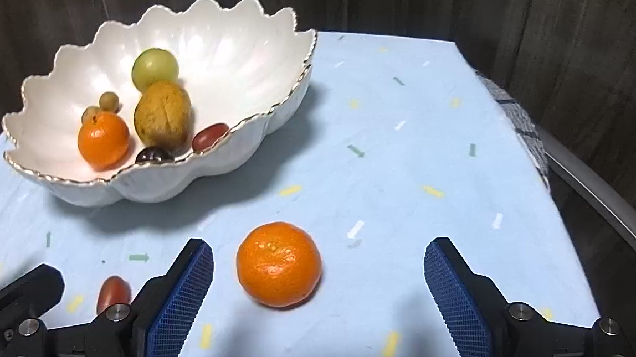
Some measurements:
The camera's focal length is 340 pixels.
- If the orange at pixel [277, 259] slides left in the image, does the sideways gap between it and the red oval fruit at pixel [114, 290] get smaller?
- yes
- To stop the orange at pixel [277, 259] from being pushed sideways into the red oval fruit at pixel [114, 290], which side of the orange at pixel [277, 259] should a stopper go on, left or right, as the camera sees it?
- left
